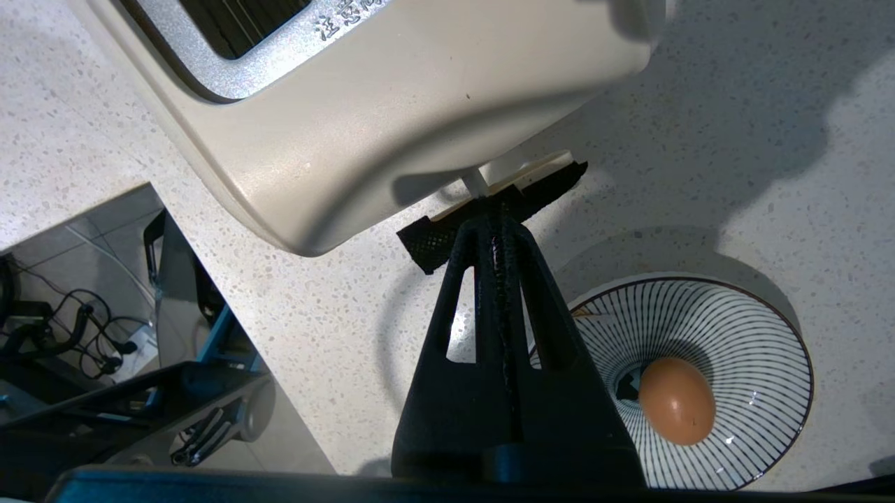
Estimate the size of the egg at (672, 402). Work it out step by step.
Actual size ≈ 4.2 cm
Edges: (644, 414), (709, 388)
Apparent size = √((709 - 644)² + (414 - 388)²) = 70 px
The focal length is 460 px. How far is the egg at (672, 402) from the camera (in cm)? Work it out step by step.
Depth = focal length · actual size / apparent size = 460 · 4.2 / 70 = 27.6 cm
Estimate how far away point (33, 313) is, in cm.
145.8
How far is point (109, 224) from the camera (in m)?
1.32
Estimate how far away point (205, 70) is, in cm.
11.0
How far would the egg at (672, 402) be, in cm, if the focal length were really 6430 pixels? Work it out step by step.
Depth = focal length · actual size / apparent size = 6430 · 4.2 / 70 = 385.8 cm
